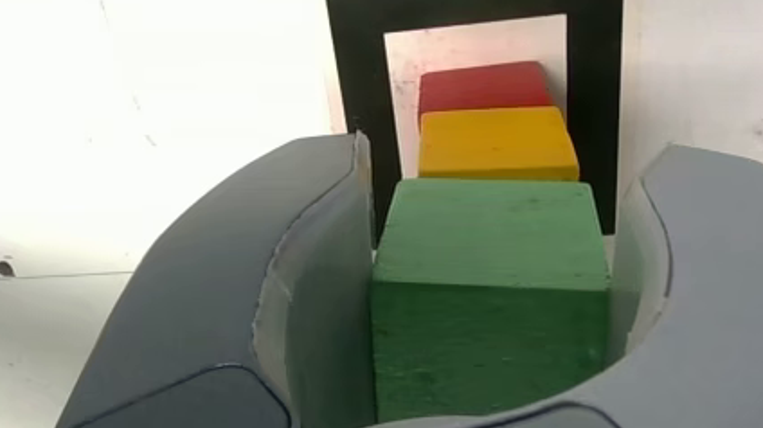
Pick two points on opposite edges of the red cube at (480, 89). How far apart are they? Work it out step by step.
Actual span ≈ 4.1 cm
Edges: (420, 97), (545, 82)
Span in the image = √((545 − 420)² + (97 − 82)²) = 126 px
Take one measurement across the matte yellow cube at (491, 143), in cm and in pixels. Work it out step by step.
Actual span ≈ 3.9 cm
Edges: (421, 143), (571, 143)
Span in the image = 571 − 421 = 150 px
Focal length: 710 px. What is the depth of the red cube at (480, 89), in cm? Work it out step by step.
Distance = focal length × actual span ÷ span in the image = 710 × 4.1 ÷ 126 = 23.1 cm
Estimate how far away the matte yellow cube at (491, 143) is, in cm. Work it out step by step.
Distance = focal length × actual span ÷ span in the image = 710 × 3.9 ÷ 150 = 18.5 cm
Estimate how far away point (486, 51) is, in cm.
24.2
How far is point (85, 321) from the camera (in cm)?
32.2
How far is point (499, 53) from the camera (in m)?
0.242
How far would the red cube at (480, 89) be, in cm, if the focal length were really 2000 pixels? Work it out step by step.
Distance = focal length × actual span ÷ span in the image = 2000 × 4.1 ÷ 126 = 65.1 cm
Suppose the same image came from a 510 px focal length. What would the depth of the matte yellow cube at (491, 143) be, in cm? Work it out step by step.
Distance = focal length × actual span ÷ span in the image = 510 × 3.9 ÷ 150 = 13.3 cm
